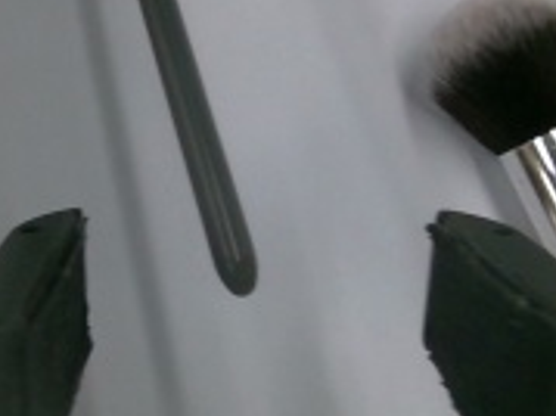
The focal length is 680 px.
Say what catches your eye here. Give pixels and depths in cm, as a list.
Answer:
- brush (510,79): 16.1 cm

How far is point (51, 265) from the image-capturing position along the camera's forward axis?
8.2cm

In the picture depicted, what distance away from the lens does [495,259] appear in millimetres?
89

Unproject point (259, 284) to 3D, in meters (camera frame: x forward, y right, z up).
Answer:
(0.177, -0.005, -0.020)

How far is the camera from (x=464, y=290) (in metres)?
0.092

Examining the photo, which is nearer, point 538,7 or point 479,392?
point 479,392

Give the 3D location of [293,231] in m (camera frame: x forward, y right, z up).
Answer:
(0.179, 0.003, -0.006)

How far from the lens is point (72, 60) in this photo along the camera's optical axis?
183 mm

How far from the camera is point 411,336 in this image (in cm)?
17.6

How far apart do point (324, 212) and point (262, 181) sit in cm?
1.8

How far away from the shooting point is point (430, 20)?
0.187m

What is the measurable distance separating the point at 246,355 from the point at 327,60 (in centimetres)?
8.1

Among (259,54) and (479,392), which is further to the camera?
(259,54)

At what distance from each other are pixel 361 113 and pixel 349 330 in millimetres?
57

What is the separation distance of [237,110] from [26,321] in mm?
120

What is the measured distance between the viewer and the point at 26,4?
18.5 cm

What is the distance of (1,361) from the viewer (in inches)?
2.60
